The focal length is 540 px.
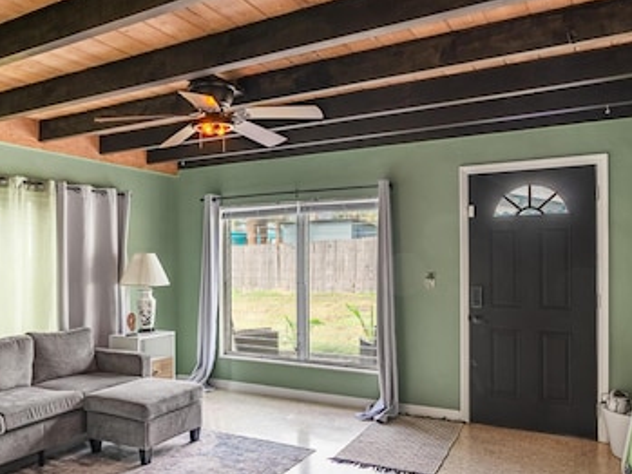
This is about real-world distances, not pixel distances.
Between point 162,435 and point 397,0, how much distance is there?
3093 mm

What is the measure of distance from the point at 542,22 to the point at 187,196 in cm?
425

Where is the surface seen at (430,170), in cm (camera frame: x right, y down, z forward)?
(100, -58, 493)

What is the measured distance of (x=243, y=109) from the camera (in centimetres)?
341

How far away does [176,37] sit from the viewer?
294 cm

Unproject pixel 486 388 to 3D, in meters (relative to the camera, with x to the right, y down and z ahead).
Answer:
(1.44, 1.29, 4.66)

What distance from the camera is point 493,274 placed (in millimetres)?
4639

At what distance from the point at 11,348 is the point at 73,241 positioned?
119cm

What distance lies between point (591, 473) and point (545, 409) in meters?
0.84

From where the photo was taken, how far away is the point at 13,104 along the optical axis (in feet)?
12.3

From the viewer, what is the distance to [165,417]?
377cm

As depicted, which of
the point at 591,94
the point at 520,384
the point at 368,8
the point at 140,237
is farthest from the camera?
the point at 140,237

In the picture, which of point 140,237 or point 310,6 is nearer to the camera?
point 310,6

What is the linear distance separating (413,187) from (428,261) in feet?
2.24

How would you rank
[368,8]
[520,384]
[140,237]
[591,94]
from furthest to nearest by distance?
[140,237] → [520,384] → [591,94] → [368,8]

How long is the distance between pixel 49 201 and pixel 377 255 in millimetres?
2944

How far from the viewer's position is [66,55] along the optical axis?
317 cm

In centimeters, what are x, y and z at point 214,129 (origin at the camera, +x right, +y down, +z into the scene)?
(-61, -63, 324)

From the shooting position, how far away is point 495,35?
288 cm

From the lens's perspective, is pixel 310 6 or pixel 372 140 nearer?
pixel 310 6

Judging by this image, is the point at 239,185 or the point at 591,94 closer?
the point at 591,94

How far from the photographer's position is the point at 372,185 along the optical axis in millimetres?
5167

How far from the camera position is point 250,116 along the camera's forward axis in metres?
3.40
